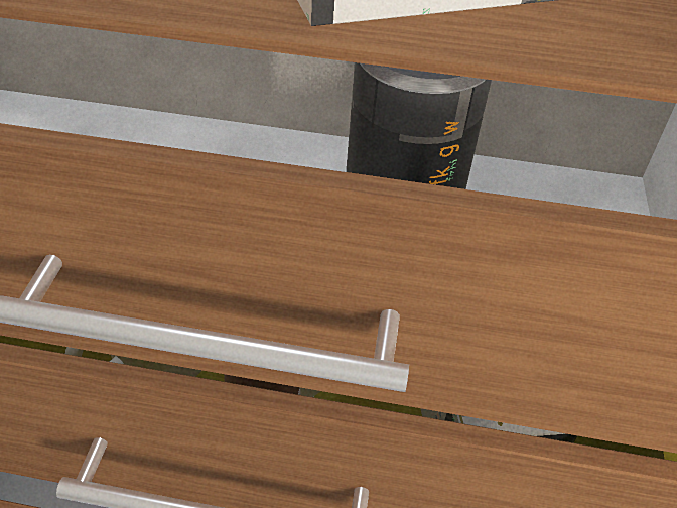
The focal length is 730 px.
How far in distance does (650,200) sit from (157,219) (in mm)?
316

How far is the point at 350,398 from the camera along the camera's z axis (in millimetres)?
513

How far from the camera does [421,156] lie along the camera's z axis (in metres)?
0.353

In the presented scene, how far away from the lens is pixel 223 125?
0.499 metres

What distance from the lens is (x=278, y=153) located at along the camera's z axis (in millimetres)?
481

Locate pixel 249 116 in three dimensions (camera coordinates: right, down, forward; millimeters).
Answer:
(-61, -94, 498)

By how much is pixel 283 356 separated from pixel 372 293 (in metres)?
0.045

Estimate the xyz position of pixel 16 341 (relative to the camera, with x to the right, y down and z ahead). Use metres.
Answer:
(-0.235, 0.064, 0.530)

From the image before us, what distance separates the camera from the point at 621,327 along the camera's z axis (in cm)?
29.0

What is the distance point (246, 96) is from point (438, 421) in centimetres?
25.2

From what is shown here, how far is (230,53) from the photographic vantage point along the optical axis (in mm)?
466

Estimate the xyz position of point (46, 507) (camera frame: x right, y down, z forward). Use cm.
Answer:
(-23.5, 20.4, 58.5)

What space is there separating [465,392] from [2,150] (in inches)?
8.69

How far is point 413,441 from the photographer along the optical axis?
0.356 metres

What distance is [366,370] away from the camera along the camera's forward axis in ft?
0.924

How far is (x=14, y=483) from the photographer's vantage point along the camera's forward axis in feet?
1.959
